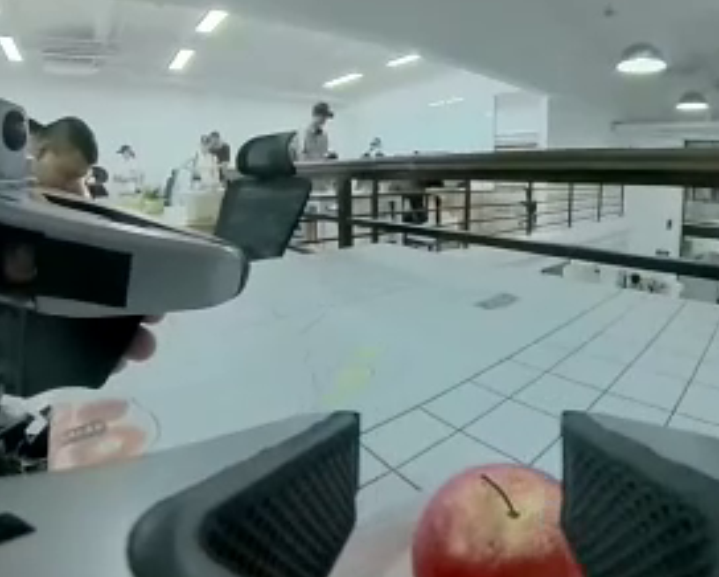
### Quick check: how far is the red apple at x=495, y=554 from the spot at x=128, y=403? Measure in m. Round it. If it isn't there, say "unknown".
0.4 m

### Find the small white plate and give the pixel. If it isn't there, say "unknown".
unknown

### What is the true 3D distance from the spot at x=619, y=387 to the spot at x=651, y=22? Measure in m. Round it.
5.6 m

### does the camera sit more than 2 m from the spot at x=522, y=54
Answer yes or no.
yes

